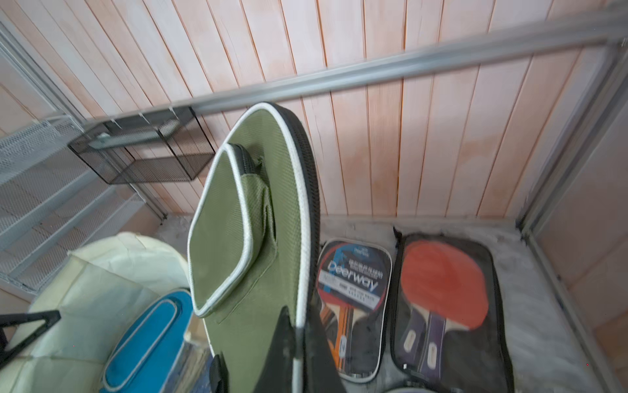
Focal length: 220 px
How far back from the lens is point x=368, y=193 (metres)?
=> The camera is 0.60 metres from point x=368, y=193.
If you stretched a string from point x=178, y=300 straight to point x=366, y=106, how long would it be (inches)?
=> 22 inches or so.
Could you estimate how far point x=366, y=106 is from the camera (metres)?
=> It's 0.47 metres away.
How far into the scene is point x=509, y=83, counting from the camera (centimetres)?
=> The depth is 37 centimetres.
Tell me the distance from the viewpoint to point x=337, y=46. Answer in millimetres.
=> 419 millimetres, roughly.
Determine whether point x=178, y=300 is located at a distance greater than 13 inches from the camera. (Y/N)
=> Y
